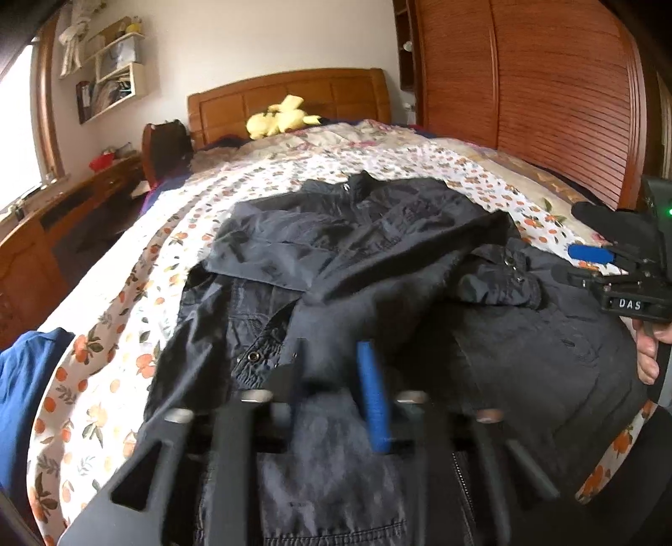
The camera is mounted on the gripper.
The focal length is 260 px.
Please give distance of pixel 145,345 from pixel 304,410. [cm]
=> 23.3 cm
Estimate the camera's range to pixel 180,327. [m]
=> 0.252 m
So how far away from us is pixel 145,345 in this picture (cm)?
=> 26.1 cm
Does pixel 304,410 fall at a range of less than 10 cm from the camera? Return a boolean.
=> false
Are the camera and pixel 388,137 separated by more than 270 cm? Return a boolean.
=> false
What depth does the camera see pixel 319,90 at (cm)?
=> 148.6 cm
